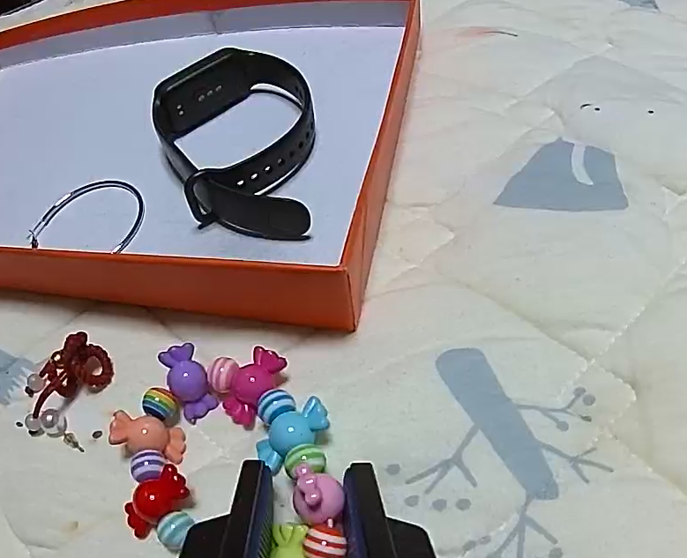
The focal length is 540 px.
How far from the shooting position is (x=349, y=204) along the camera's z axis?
7.24 inches

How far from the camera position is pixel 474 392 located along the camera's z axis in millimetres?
131

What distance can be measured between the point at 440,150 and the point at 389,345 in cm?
8.4

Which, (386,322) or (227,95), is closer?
(386,322)

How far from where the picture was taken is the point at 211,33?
27.9 centimetres

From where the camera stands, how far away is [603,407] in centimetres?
12.3

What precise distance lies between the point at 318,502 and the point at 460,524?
33 mm

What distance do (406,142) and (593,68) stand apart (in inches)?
4.01

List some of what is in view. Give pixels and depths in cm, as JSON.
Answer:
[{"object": "quilt", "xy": [653, 342], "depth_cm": 13.2}]

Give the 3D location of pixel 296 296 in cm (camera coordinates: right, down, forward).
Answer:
(-1.2, 0.5, 14.2)

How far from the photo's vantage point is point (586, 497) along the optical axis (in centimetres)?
11.1

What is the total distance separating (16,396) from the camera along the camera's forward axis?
0.153m

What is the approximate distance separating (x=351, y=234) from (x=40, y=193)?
15.9 centimetres

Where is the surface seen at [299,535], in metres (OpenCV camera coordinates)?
(-0.009, 0.057, 0.110)

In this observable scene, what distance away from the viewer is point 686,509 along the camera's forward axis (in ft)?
0.340

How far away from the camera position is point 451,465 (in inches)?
4.74

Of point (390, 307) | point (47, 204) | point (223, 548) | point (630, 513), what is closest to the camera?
point (223, 548)

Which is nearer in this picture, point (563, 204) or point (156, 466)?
point (156, 466)
